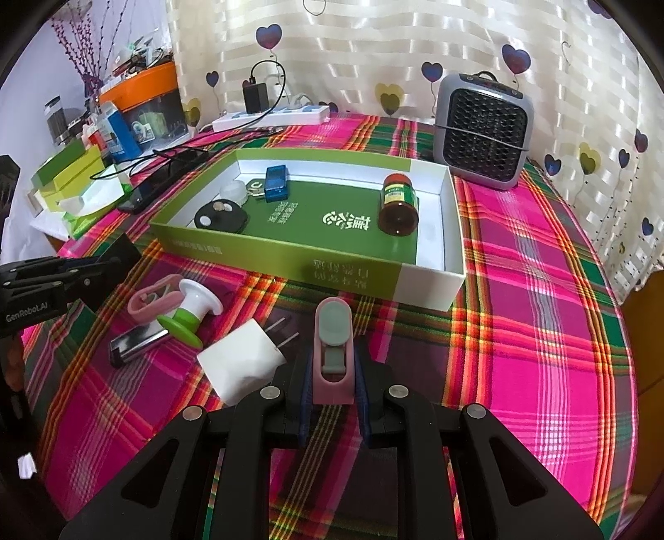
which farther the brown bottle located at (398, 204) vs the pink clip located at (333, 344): The brown bottle
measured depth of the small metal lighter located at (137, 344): 5.2 inches
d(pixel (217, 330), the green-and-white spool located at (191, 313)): 0.9 inches
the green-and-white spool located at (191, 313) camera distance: 5.2 inches
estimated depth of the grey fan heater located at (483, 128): 8.1 inches
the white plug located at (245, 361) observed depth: 4.6 inches
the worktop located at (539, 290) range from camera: 6.1 inches
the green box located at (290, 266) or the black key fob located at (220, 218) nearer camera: The green box
